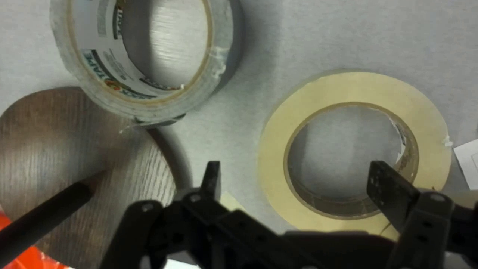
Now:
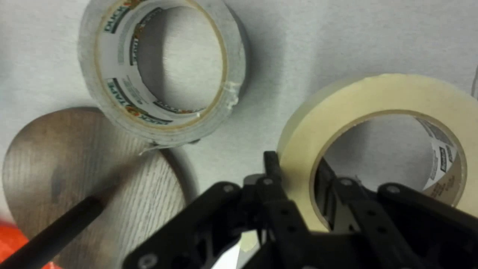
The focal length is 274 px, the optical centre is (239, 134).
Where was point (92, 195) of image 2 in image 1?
[79, 181]
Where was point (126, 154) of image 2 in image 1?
[112, 135]
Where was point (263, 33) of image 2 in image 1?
[256, 0]
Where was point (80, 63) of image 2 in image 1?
[54, 31]
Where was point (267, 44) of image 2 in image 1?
[261, 11]
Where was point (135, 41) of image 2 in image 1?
[119, 12]
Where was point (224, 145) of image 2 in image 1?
[217, 126]
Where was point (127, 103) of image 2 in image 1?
[106, 76]
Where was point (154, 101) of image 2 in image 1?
[141, 78]
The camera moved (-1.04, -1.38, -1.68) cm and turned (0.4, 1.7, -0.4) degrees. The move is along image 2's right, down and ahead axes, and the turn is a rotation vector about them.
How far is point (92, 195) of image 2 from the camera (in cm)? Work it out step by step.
Same point in image 1: (79, 181)
Lens distortion: small
Corrected for the turn = (79, 181) rotated by (-0.4, -1.7, 0.4) degrees = (67, 183)
Disparity in x = 67 − 92 = -25 px
Pixels from centre = 67 − 239 = -172 px
Depth = (focal length × move right − pixels from centre × move ahead) / disparity = (274 × (-1.04) − (-172) × (-1.68)) / (-25) = (-284.96 − 288.96) / (-25) = -573.92 / (-25) = 23.0 cm
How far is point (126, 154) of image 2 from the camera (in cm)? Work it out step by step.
Same point in image 1: (112, 135)
Lens distortion: small
Corrected for the turn = (112, 135) rotated by (-0.4, -1.7, 0.4) degrees = (102, 136)
Disparity in x = 102 − 126 = -24 px
Pixels from centre = 102 − 239 = -137 px
Depth = (focal length × move right − pixels from centre × move ahead) / disparity = (274 × (-1.04) − (-137) × (-1.68)) / (-24) = (-284.96 − 230.16) / (-24) = -515.12 / (-24) = 21.5 cm
